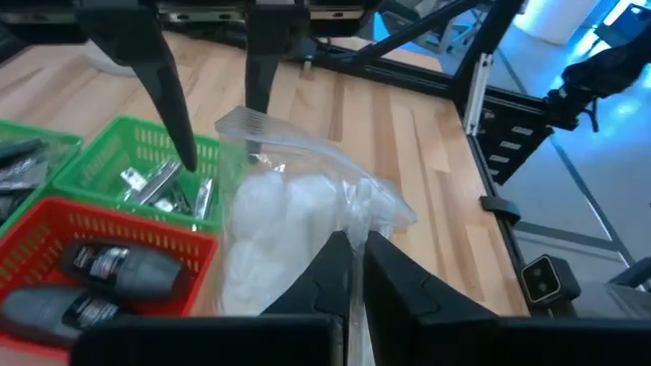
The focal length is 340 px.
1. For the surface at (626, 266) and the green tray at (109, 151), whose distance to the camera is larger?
The surface at (626, 266)
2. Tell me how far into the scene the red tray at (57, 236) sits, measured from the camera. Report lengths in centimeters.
29.7 cm
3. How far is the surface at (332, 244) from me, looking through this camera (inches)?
3.7 in
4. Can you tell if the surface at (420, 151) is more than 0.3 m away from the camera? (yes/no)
Yes
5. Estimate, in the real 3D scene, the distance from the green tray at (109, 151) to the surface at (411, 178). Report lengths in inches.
15.1 in
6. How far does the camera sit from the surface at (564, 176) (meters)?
2.107 m
